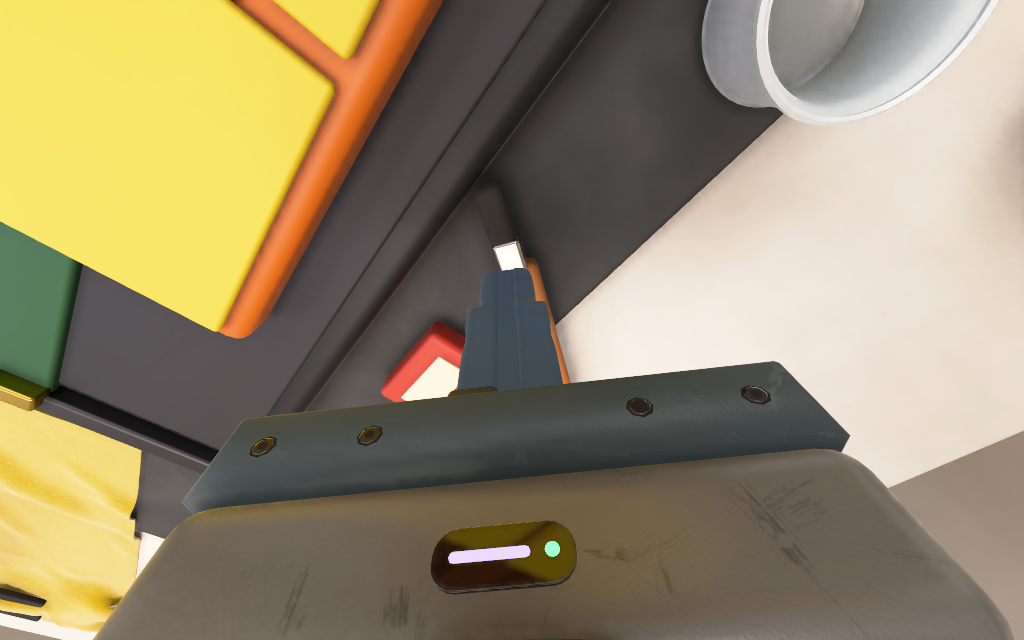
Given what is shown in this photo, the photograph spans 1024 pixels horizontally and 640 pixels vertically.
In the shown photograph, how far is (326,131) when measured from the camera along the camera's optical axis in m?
0.134

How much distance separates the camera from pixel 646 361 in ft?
0.845

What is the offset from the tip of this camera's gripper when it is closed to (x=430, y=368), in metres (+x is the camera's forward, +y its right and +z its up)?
(0.066, -0.047, -0.041)

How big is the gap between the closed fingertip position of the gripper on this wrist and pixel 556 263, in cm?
5.8

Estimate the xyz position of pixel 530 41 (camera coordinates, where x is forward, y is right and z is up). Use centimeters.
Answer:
(14.2, 0.7, 10.2)

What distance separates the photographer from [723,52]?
141 millimetres

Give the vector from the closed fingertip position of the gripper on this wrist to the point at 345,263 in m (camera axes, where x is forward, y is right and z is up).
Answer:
(0.026, -0.081, 0.015)

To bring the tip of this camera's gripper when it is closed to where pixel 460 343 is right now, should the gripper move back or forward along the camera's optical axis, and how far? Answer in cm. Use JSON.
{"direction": "forward", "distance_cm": 6.6}

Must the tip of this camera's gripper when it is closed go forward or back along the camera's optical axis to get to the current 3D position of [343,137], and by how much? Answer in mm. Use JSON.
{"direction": "back", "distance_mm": 26}

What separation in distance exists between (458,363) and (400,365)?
1.53 inches

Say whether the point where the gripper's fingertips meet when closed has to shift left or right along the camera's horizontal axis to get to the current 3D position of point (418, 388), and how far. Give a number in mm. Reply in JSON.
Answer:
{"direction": "left", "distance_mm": 56}

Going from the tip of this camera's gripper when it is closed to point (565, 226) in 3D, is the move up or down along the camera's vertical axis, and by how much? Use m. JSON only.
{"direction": "up", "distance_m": 0.036}

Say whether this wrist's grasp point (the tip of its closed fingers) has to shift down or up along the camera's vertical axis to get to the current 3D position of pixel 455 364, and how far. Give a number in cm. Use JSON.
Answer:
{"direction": "down", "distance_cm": 3.9}

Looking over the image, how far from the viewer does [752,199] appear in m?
0.198

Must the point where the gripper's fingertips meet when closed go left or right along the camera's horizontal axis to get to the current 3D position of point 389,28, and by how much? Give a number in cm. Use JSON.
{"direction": "left", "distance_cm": 3.6}

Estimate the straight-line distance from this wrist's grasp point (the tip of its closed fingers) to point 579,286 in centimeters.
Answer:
6.9

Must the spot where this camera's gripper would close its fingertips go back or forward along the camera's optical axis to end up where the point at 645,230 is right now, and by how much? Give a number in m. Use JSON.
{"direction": "forward", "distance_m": 0.037}

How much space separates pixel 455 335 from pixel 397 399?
5.9cm

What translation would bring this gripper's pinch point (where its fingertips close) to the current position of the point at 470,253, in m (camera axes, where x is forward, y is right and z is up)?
(0.046, -0.021, 0.024)

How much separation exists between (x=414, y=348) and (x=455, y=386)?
3.4cm
